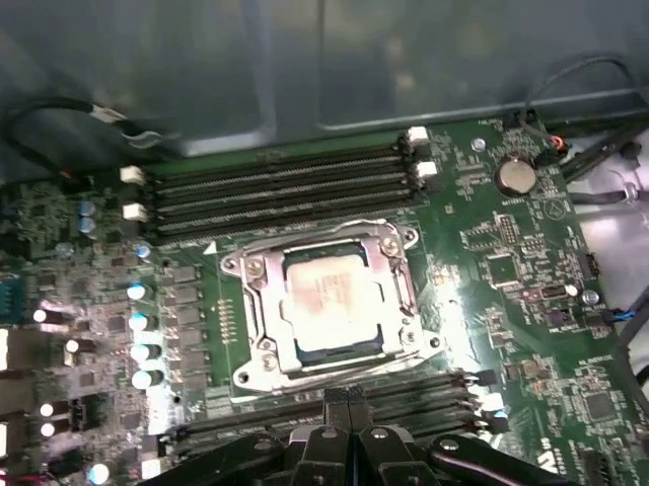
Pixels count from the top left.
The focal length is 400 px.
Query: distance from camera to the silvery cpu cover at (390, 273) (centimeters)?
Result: 20.1 centimeters.
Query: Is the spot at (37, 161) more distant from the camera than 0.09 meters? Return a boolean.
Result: True
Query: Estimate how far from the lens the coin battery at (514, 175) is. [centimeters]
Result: 21.9 centimeters.
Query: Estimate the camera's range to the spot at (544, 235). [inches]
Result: 8.5 inches.
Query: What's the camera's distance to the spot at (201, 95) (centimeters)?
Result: 17.8 centimeters.
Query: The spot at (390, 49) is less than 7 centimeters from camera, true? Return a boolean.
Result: False
